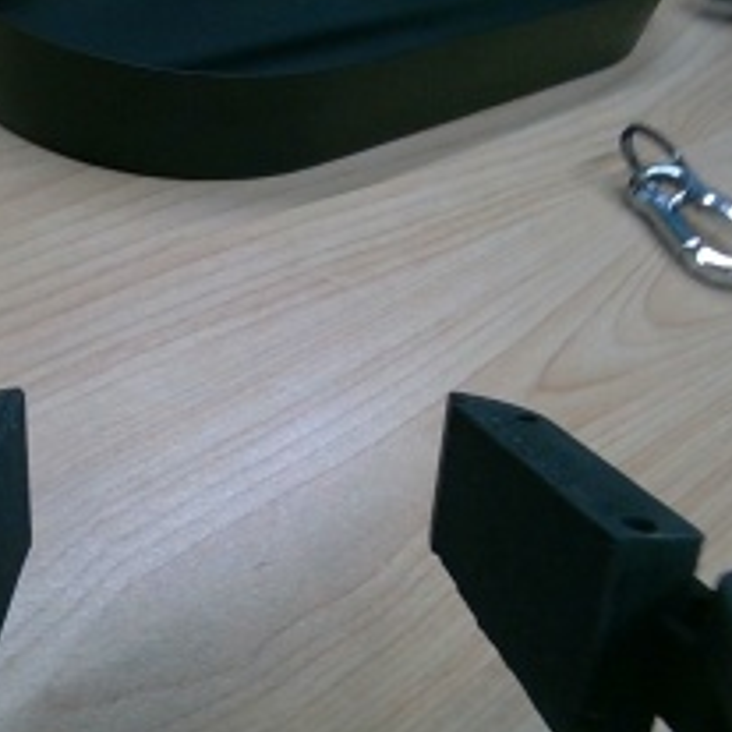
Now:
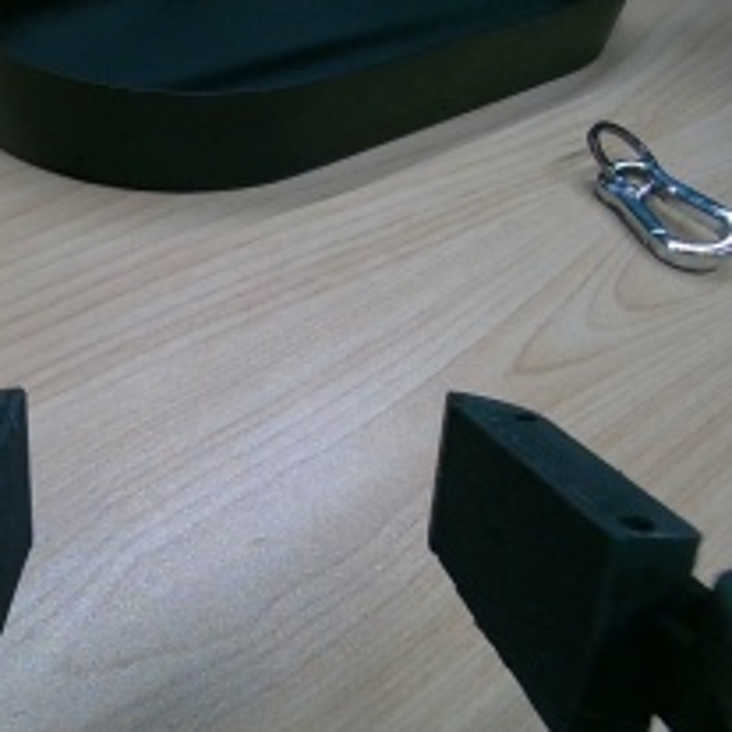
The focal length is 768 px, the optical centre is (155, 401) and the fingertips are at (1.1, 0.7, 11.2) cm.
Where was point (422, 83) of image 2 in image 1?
[448, 74]
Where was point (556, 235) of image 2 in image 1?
[584, 243]
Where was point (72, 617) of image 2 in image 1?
[60, 641]
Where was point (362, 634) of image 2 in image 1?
[369, 676]
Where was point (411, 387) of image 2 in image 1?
[429, 401]
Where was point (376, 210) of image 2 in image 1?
[395, 208]
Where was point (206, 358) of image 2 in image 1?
[211, 362]
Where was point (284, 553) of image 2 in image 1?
[290, 580]
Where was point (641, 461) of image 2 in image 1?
[672, 491]
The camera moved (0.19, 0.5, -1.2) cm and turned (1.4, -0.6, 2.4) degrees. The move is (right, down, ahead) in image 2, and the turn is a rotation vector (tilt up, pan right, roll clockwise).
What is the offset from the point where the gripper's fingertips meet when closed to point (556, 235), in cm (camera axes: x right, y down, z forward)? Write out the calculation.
Same point in image 1: (584, 243)
Lens distortion: small
Corrected for the turn = (584, 243) rotated by (-1.4, 0.6, -2.4) degrees = (586, 244)
Shift in x = 586 - 556 = 30 px
Pixels from centre = 586 - 155 = 431 px
Depth = (focal length * move right - pixels from centre * move ahead) / shift = (768 * 0.19 - 431 * (-1.2)) / 30 = (145.92 - (-517.2)) / 30 = 663.12 / 30 = 22.1 cm
Right of the camera = (x - centre x) * depth / focal length = (556 - 155) * 22.1 / 768 = 11.5 cm
Down from the camera = (y - centre y) * depth / focal length = (235 - 401) * 22.1 / 768 = -4.8 cm
Offset = (right, down, depth) - fingertips = (11.5, -4.8, 22.1) - (1.1, 0.7, 11.2) = (10.4, -5.5, 10.9) cm
Would the fingertips close on that exact spot? no
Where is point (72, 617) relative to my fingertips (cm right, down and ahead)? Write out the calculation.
Same point in image 1: (60, 641)
Lens distortion: small
Corrected for the turn = (60, 641) rotated by (-1.4, 0.6, -2.4) degrees = (78, 665)
Shift in y = 665 - 617 = 48 px
Pixels from centre = 665 - 401 = 264 px
Depth = (focal length * move down - pixels from centre * move ahead) / shift = (768 * 0.5 - 264 * (-1.2)) / 48 = (384 - (-316.8)) / 48 = 700.8 / 48 = 14.6 cm
Right of the camera = (x - centre x) * depth / focal length = (72 - 155) * 14.6 / 768 = -1.6 cm
Down from the camera = (y - centre y) * depth / focal length = (617 - 401) * 14.6 / 768 = 4.1 cm
Offset = (right, down, depth) - fingertips = (-1.6, 4.1, 14.6) - (1.1, 0.7, 11.2) = (-2.7, 3.4, 3.4) cm
Would the fingertips close on that exact spot? no
